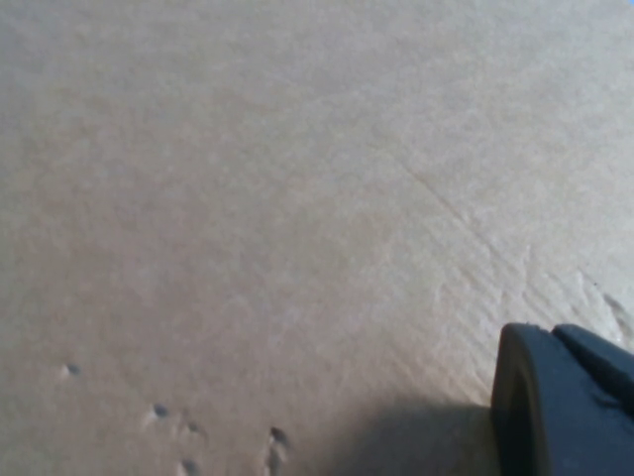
Is the surface at (x=32, y=120) in front of the surface at (x=125, y=425), as seen from the camera? Yes or no?
=> No
Please tell me the depth of the surface at (x=518, y=282) as seen from the camera. Round it. Tell me briefly.
=> Its depth is about 15 centimetres.
Guess how far the surface at (x=321, y=60) is from the lens. Round it. Tell me briefly.
=> Around 18 centimetres.
How far away does the surface at (x=377, y=383) sit from the point where this was shot? Round it. Tell me briefly.
=> The surface at (x=377, y=383) sits about 12 centimetres away.
Say the depth of the surface at (x=51, y=420). Round it. Tell me briefly.
=> I'd estimate 10 centimetres.
i need the depth for the surface at (x=389, y=453)
Round it. Tell me briefly.
=> Looks like 11 centimetres.
Find the distance between the surface at (x=389, y=453) and the surface at (x=51, y=420). Round it. Tell me briefly.
=> approx 6 centimetres
Please determine how far apart the surface at (x=321, y=60) and the surface at (x=32, y=120) are. Round it. Tell me briefly.
=> About 9 centimetres.
